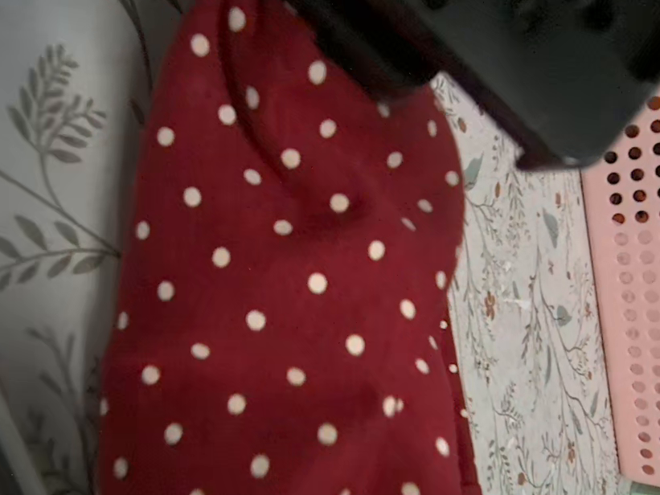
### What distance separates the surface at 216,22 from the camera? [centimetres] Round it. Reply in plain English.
11 centimeters, roughly.

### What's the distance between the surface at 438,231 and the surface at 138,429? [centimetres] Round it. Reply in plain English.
That's roughly 7 centimeters.

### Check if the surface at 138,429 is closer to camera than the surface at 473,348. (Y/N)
Y

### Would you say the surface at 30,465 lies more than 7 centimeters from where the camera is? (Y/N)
Y

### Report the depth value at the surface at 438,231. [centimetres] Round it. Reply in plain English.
About 11 centimeters from the camera.

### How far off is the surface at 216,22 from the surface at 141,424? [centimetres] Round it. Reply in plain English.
That's roughly 7 centimeters.

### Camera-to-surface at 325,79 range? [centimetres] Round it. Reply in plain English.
Close to 11 centimeters.

